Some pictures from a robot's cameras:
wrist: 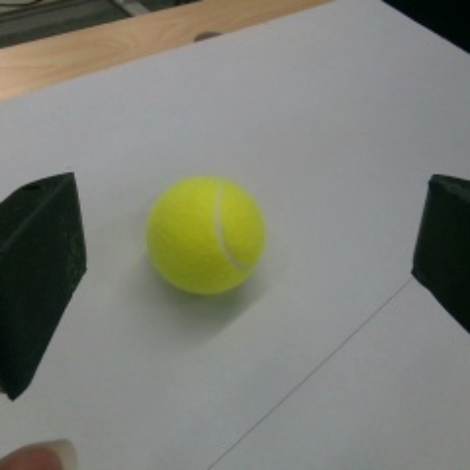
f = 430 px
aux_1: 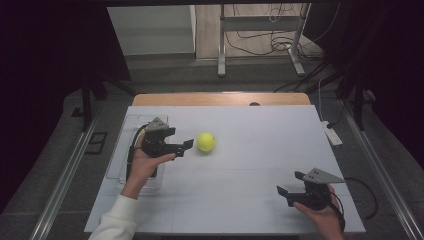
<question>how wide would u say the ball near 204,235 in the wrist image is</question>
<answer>6.3 cm</answer>
